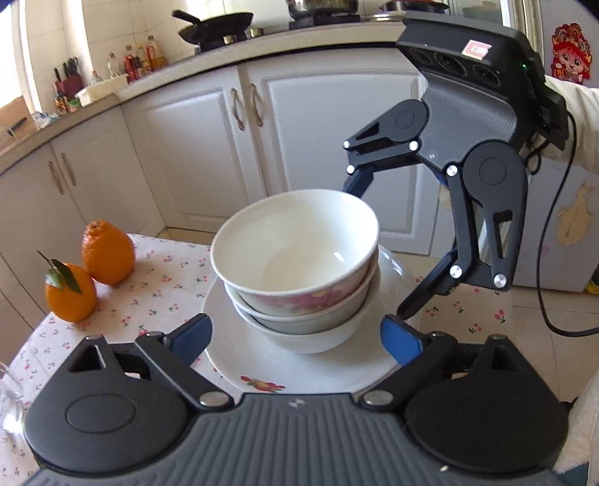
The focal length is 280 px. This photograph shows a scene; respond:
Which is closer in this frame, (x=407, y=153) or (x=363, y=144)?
(x=407, y=153)

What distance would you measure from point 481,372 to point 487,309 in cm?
21.9

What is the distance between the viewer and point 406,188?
31.28 inches

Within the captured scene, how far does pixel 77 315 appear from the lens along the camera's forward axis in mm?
273

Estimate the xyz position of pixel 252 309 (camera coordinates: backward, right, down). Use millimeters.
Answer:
(-160, -26, 34)

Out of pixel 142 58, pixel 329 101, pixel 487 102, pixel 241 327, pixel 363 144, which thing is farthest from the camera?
pixel 142 58

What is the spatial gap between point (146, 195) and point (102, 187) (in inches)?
10.28

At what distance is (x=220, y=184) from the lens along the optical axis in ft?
3.376

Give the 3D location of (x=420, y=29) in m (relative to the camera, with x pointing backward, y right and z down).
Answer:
(-0.114, 0.074, -0.132)

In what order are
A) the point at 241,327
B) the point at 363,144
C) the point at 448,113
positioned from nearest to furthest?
the point at 448,113
the point at 363,144
the point at 241,327

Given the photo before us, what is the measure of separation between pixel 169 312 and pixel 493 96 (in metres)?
0.353

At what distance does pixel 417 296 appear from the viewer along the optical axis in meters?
0.158

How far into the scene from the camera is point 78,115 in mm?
711

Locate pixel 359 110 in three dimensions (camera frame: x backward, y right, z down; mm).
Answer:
(-685, 173, -388)

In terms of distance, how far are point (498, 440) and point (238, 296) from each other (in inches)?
5.96

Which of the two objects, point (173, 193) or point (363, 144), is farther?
point (173, 193)

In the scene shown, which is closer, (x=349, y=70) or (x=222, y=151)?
(x=349, y=70)

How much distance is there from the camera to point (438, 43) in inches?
4.14

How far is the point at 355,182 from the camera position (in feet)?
0.721

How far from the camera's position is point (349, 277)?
144mm

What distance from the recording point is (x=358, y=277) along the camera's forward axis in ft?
0.502

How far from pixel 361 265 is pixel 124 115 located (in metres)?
1.269

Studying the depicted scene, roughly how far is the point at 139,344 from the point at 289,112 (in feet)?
2.642
